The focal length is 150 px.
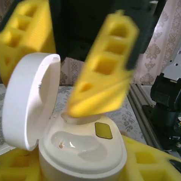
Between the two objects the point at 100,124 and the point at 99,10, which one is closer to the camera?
the point at 100,124

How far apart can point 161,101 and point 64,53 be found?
0.331m

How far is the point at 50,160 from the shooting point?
0.053 metres

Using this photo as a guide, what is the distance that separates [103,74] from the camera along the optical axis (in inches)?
3.00

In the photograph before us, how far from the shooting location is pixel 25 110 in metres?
0.053

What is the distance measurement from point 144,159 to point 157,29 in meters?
0.685

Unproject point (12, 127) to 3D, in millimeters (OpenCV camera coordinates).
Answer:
(-30, 14, 54)

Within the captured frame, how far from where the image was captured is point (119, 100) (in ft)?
0.273

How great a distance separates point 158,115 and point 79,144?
0.421 m

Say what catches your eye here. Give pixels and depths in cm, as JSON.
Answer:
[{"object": "charging case", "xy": [83, 151], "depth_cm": 6.0}]

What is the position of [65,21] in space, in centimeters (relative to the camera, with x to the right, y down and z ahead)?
(-2.2, -6.0, 12.7)

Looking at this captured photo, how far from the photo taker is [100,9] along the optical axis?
0.110 meters

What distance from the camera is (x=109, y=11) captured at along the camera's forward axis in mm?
109

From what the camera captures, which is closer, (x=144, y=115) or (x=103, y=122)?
(x=103, y=122)

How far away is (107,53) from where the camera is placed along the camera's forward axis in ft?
0.256

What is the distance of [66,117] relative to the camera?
3.17 inches

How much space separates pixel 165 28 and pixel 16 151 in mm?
727

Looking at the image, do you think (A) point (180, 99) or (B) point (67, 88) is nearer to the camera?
(A) point (180, 99)
